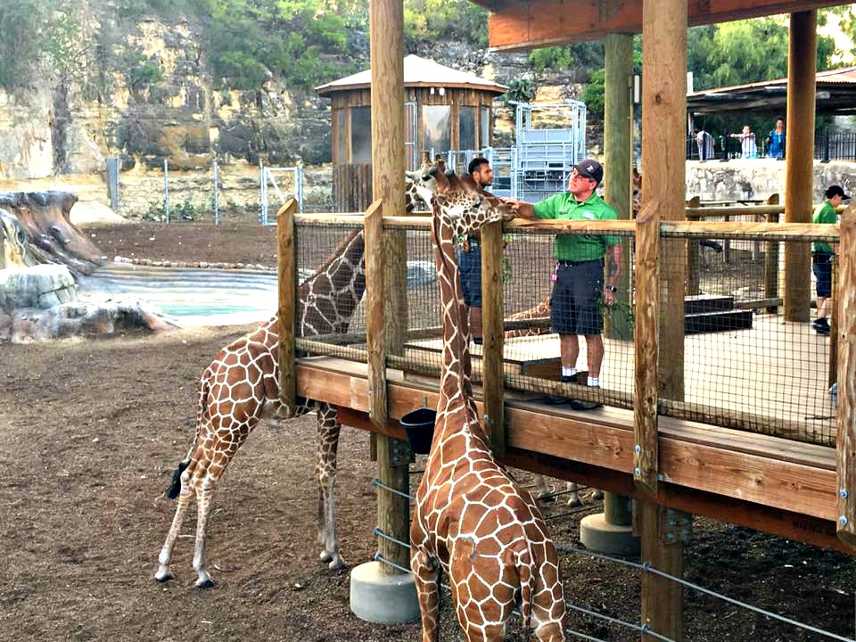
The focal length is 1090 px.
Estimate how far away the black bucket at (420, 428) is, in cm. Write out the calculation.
Edge pixels: (422, 408), (422, 455)
Physical size ≈ 23.6 cm
Size in pixels = 455 - 408 = 47 px
Depth = focal length × physical size / size in pixels = 1090 × 23.6 / 47 = 547.3 cm
